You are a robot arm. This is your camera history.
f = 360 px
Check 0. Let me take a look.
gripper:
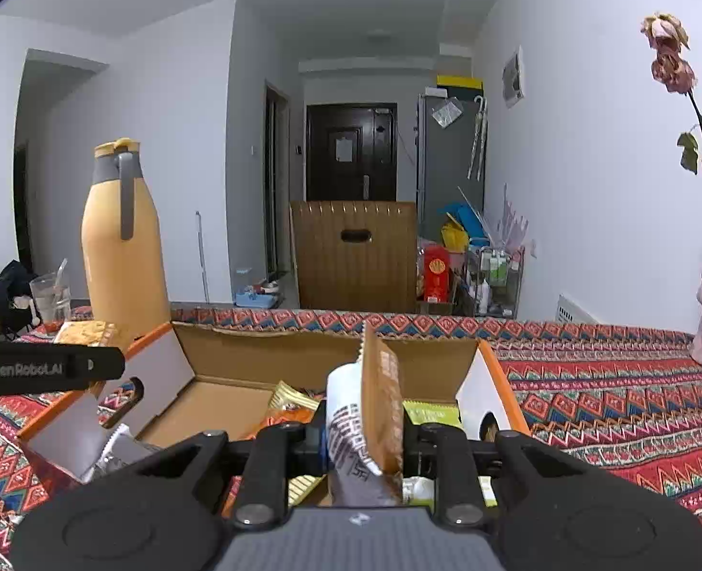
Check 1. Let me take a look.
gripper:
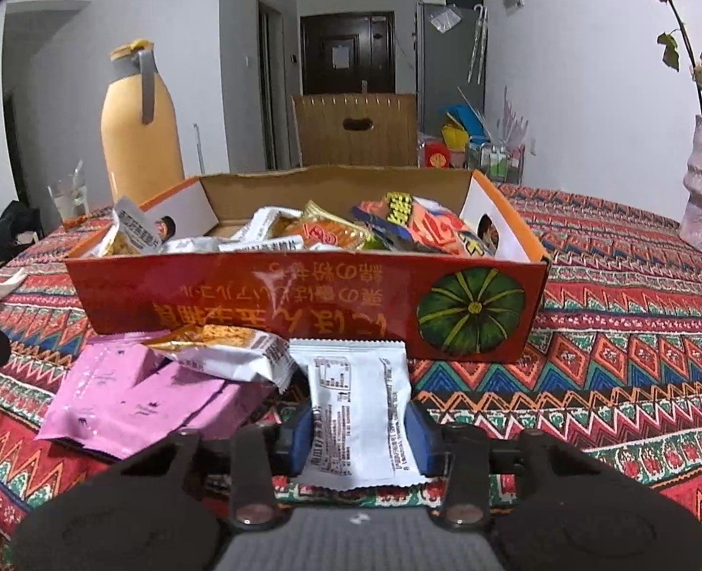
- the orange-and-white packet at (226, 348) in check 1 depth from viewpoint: 0.16 metres
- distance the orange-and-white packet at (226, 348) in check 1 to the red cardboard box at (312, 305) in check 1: 0.05 metres
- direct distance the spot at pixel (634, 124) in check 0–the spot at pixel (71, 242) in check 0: 4.18 metres
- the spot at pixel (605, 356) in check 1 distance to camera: 0.20 metres
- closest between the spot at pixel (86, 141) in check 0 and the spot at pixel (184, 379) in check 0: the spot at pixel (184, 379) in check 0
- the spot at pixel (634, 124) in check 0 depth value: 0.73 metres
